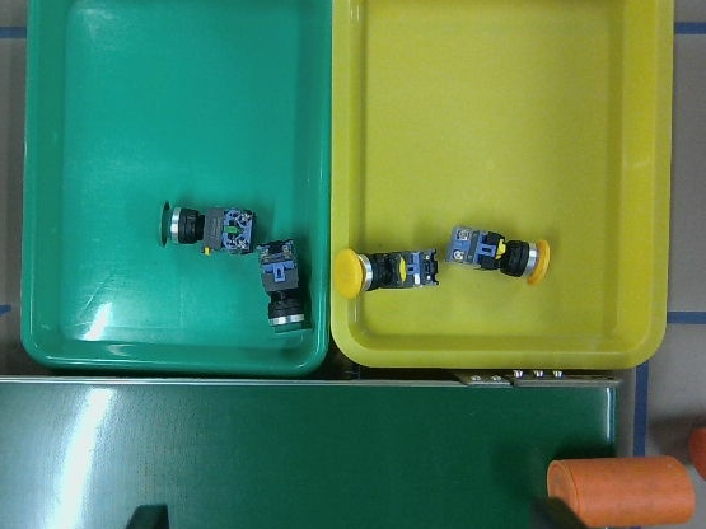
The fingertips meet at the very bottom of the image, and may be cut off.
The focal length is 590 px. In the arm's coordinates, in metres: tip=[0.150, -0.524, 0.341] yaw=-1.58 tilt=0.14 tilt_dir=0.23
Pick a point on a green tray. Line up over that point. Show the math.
Green tray: at (181, 101)
Spot straight below the gripper: (332, 390)
Gap right in the image: about -0.121 m
Gap up in the image: about 0.238 m
Image right, in the arm's axes = (cos(yaw), sin(yaw)) = (cos(-1.58), sin(-1.58)) = (-0.009, -1.000)
Image up, in the arm's axes = (-sin(yaw), cos(yaw)) = (1.000, -0.009)
Move = gap right * image right + gap up * image up = -0.121 * (-0.009, -1.000) + 0.238 * (1.000, -0.009) = (0.239, 0.119) m
Goal = tip + move = (0.150, -0.524) + (0.239, 0.119) = (0.389, -0.405) m
Length of the move = sqrt(0.239^2 + 0.119^2) = 0.267 m
Lined up already (within 0.02 m)? 0.267 >= 0.02, so no
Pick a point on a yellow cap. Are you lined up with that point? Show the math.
Yellow cap: at (347, 268)
Spot straight below the gripper: (332, 390)
Gap right in the image: about 0.013 m
Gap up in the image: about 0.089 m
Image right, in the arm's axes = (cos(yaw), sin(yaw)) = (cos(-1.58), sin(-1.58)) = (-0.009, -1.000)
Image up, in the arm's axes = (-sin(yaw), cos(yaw)) = (1.000, -0.009)
Move = gap right * image right + gap up * image up = 0.013 * (-0.009, -1.000) + 0.089 * (1.000, -0.009) = (0.089, -0.014) m
Goal = tip + move = (0.150, -0.524) + (0.089, -0.014) = (0.239, -0.538) m
Length of the move = sqrt(0.089^2 + (-0.014)^2) = 0.090 m
Lined up (within 0.02 m)? 0.090 >= 0.02, so no
